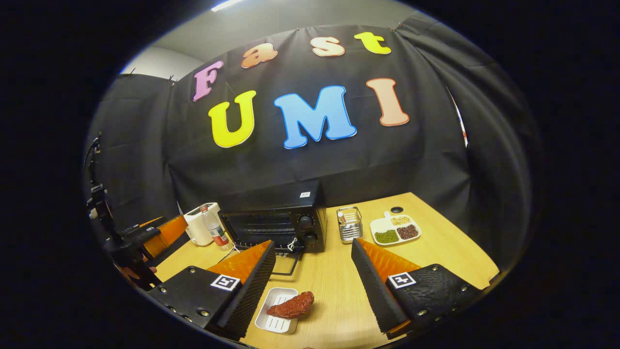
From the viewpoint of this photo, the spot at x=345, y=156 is 27.1 inches away.
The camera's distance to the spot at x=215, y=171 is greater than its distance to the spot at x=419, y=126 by 7.2 inches.
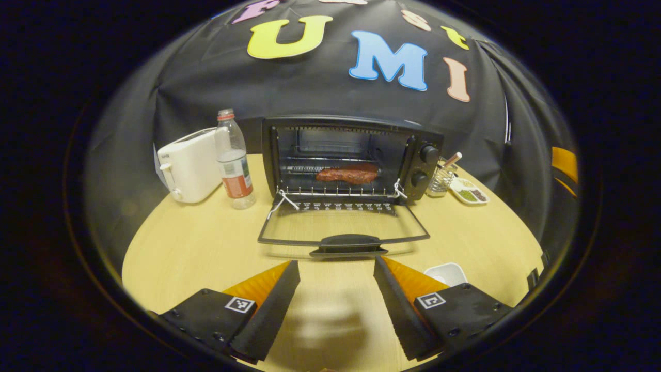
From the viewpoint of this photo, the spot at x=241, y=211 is 13.3 inches away.
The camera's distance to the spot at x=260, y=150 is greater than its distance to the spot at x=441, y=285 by 21.0 inches.
